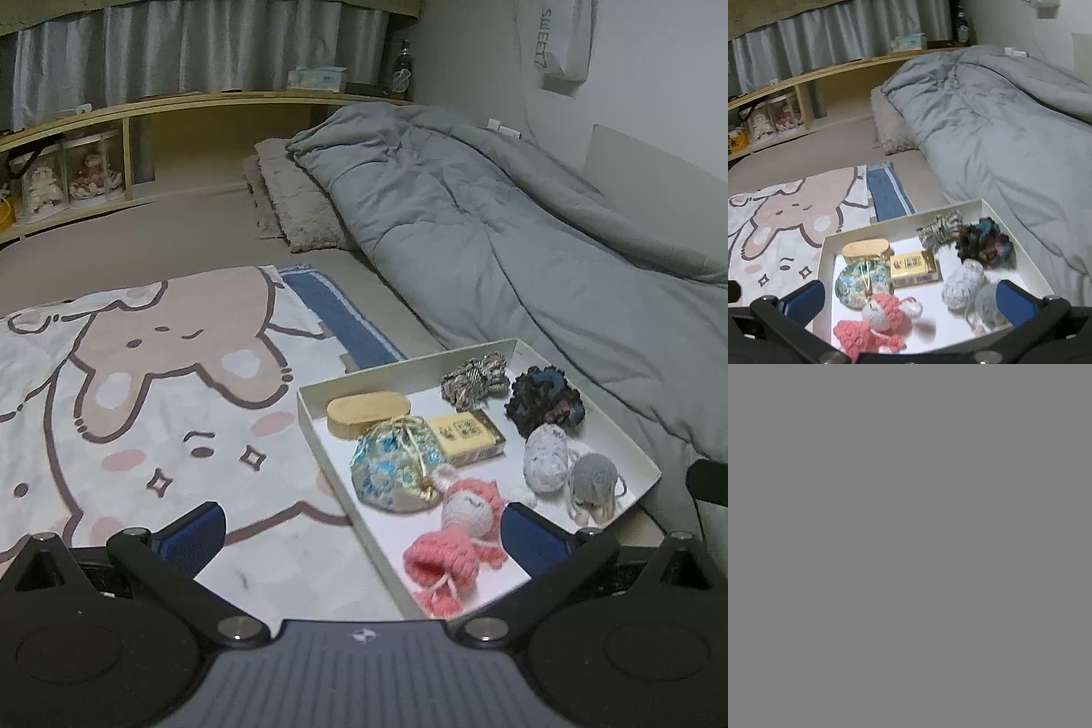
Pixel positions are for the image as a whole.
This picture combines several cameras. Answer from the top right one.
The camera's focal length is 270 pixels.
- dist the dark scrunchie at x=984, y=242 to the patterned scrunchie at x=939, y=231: 9.2 cm
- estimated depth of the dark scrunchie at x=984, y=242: 41.0 cm
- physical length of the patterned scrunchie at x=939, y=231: 8.7 cm
